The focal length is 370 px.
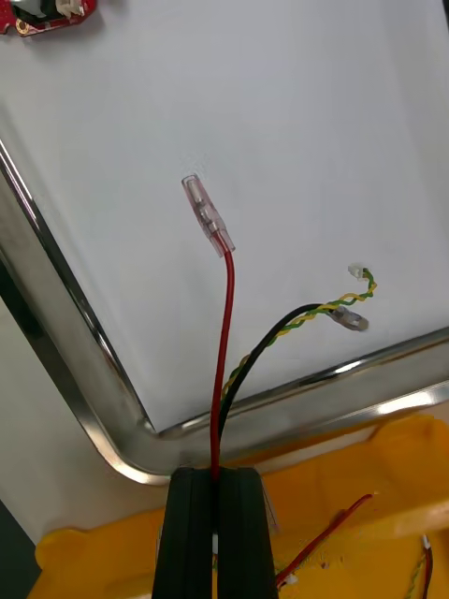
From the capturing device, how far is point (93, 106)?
0.568ft

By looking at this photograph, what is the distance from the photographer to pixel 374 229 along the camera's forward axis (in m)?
0.189

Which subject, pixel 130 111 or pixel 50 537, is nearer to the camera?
pixel 130 111

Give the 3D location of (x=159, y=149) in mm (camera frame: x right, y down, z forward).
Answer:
(-28, -72, 178)

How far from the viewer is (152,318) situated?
205 mm

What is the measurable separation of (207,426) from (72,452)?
0.312ft

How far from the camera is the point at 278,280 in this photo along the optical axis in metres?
0.197

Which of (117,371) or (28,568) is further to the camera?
(28,568)

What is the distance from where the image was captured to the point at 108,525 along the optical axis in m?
0.256

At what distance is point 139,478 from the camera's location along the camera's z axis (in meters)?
0.204

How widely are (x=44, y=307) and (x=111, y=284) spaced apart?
3.6 centimetres

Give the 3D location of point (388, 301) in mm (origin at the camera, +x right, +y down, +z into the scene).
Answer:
(94, 1, 201)

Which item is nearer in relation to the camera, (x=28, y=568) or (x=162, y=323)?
(x=162, y=323)

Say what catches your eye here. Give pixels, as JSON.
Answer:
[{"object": "red cable", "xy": [225, 318]}]

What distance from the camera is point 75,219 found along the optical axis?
0.190 metres

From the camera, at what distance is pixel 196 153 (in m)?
0.178

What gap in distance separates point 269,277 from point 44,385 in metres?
0.151

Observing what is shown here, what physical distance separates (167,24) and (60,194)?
0.304ft
